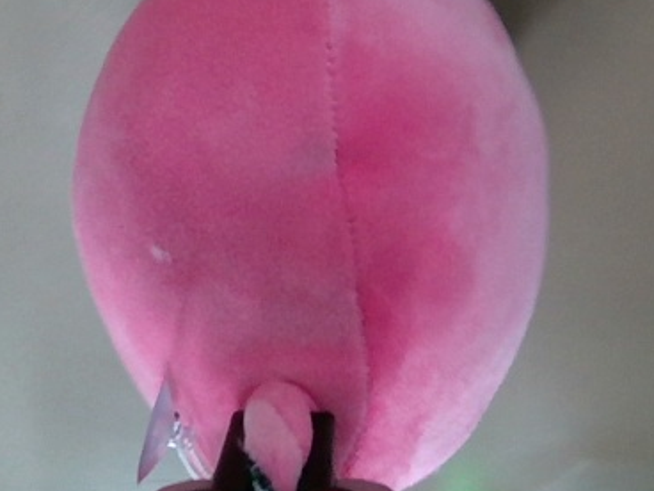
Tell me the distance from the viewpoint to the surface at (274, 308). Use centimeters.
17 centimeters

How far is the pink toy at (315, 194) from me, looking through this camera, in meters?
0.16 meters

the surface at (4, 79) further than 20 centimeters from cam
yes

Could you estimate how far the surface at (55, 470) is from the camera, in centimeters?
73 centimeters

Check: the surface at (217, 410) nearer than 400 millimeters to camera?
yes

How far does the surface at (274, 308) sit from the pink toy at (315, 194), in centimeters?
3 centimeters

